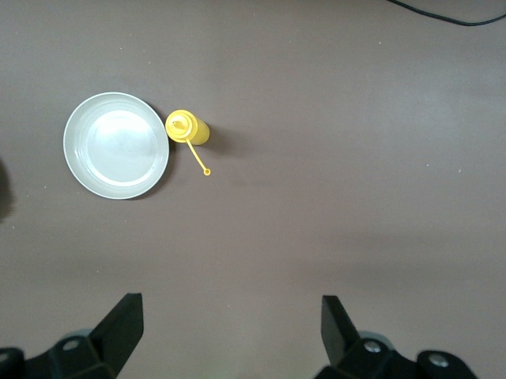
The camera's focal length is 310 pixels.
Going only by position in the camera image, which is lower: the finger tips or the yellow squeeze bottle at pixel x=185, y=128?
The finger tips
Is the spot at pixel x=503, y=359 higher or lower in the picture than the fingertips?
Lower
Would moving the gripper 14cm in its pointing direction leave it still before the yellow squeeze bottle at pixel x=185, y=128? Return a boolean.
True
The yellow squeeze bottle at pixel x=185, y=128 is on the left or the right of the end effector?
left
